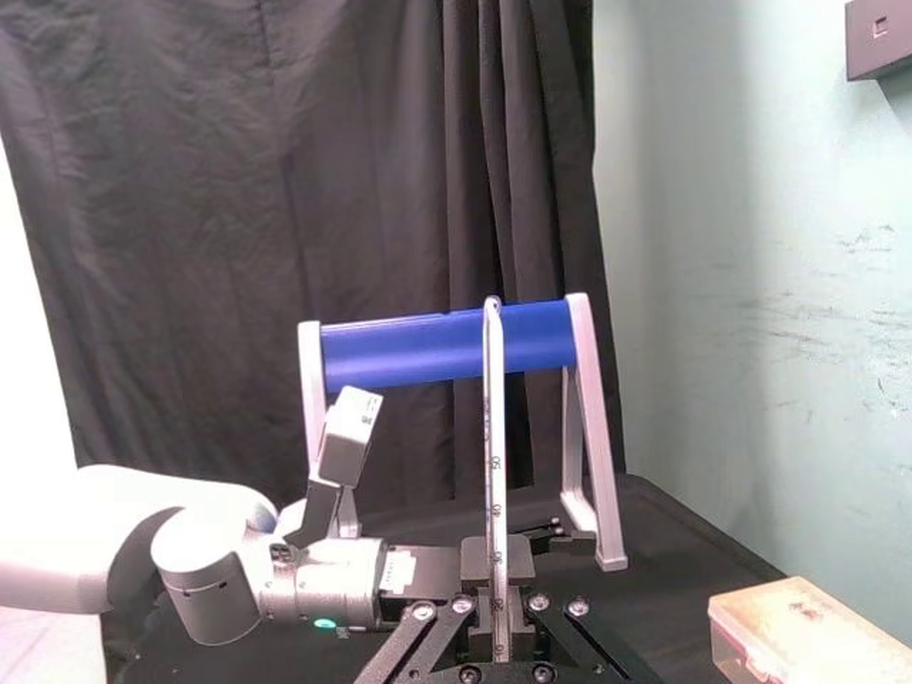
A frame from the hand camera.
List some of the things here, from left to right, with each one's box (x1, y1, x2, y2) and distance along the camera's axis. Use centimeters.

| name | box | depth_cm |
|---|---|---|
| black curtain | [0, 0, 623, 510] | 124.4 |
| clear plastic box | [708, 577, 912, 684] | 38.3 |

